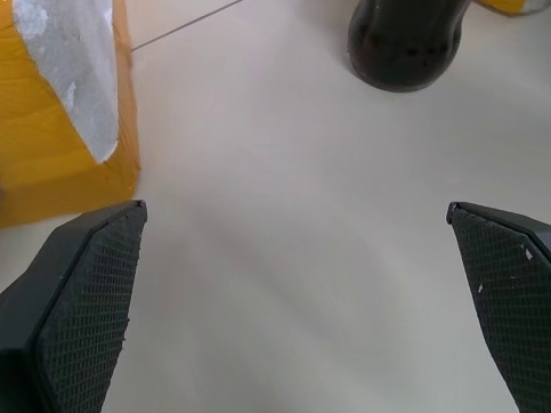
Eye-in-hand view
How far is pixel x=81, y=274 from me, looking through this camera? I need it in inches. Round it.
Around 3 in

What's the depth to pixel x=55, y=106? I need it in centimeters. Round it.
Around 14 cm

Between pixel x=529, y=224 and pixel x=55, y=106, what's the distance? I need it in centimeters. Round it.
Around 13 cm

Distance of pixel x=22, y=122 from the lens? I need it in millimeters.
Around 140 mm

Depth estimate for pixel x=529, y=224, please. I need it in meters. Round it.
Around 0.08 m

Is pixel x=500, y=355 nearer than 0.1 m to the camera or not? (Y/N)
Y

